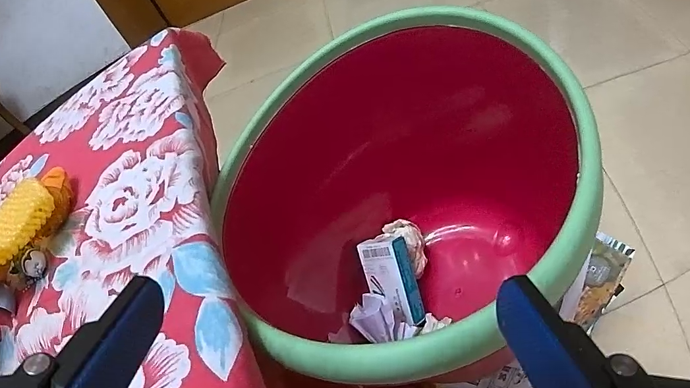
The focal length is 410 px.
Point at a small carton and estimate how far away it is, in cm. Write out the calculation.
Pixel: (383, 257)
Opposite edges: (370, 289), (415, 275)
Apparent size = sqrt((415 - 370)^2 + (289 - 275)^2) = 47 px
Real size: about 4.6 cm
Distance = focal length * real size / apparent size = 410 * 4.6 / 47 = 40.1 cm
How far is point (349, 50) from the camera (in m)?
0.31
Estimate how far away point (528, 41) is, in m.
0.21
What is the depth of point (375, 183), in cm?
39.6
